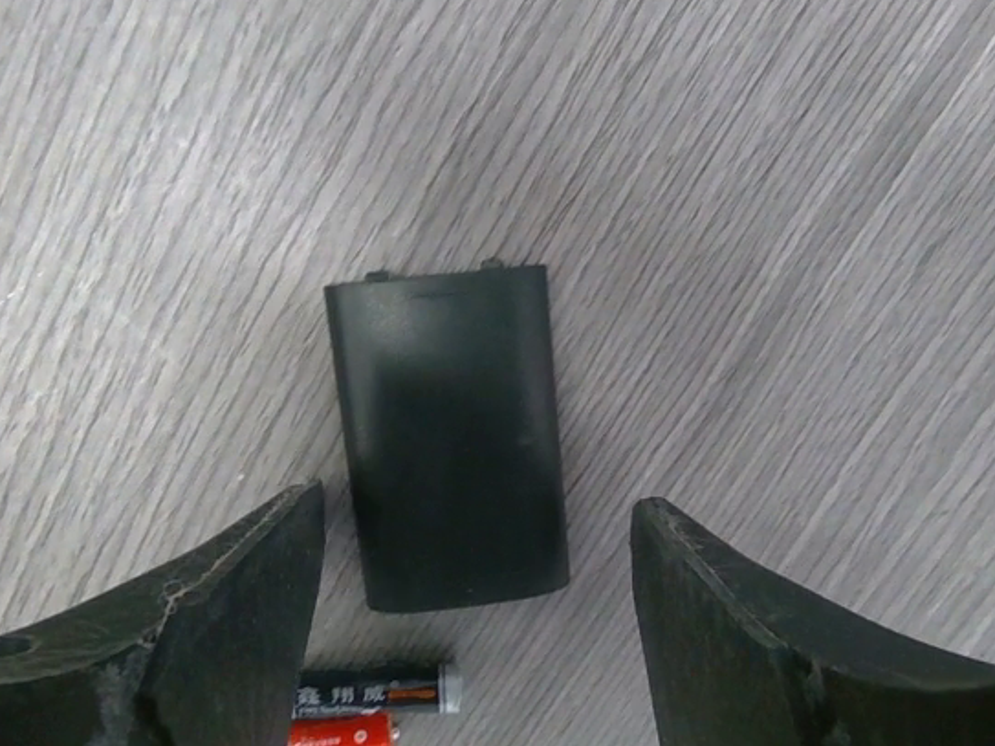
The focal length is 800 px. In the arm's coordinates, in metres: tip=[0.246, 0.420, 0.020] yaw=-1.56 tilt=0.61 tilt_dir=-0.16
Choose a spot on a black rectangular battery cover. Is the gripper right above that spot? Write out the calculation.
Black rectangular battery cover: at (444, 376)
Going straight down, the gripper lands at: (473, 504)
Error right in the image: about -0.006 m
Error up in the image: about 0.026 m
Image right, in the arm's axes = (cos(yaw), sin(yaw)) = (cos(-1.56), sin(-1.56)) = (0.011, -1.000)
Image up, in the arm's axes = (-sin(yaw), cos(yaw)) = (1.000, 0.011)
Move = error right * image right + error up * image up = -0.006 * (0.011, -1.000) + 0.026 * (1.000, 0.011) = (0.026, 0.006) m
Goal = tip + move = (0.246, 0.420) + (0.026, 0.006) = (0.272, 0.426) m
Length of the move = sqrt(0.026^2 + 0.006^2) = 0.027 m
Lined up (within 0.02 m)? 0.027 >= 0.02, so no
